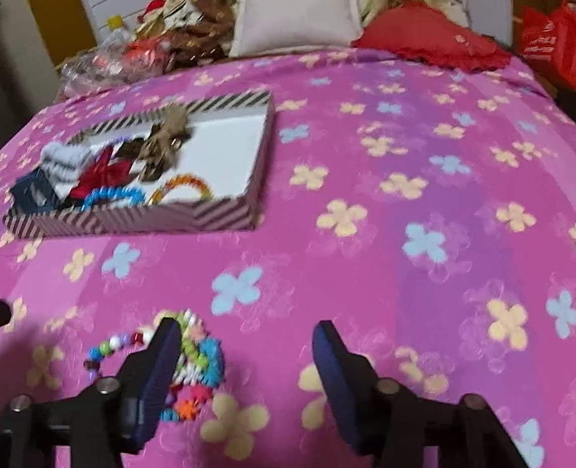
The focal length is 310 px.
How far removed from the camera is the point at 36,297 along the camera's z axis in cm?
21.9

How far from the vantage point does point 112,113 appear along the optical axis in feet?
1.817

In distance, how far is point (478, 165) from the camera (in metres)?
0.285

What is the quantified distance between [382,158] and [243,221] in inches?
6.44

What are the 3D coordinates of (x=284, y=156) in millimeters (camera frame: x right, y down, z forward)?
(-2, -83, 324)

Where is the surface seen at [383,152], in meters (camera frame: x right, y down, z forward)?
(0.104, -0.087, 0.312)

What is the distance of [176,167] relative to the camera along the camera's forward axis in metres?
0.333

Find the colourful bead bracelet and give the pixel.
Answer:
(200,362)

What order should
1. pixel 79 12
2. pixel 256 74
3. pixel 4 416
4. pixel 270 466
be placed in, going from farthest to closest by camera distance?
pixel 79 12, pixel 256 74, pixel 270 466, pixel 4 416

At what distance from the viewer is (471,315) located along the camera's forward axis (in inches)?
6.86

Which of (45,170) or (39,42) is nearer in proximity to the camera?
(45,170)

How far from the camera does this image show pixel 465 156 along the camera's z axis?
298 millimetres

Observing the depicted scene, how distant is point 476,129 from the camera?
340 mm

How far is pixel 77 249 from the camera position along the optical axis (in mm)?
259

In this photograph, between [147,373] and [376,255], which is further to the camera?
[376,255]

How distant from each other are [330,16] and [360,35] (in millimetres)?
107

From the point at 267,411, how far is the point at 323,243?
0.128 meters

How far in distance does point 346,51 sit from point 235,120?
330 mm
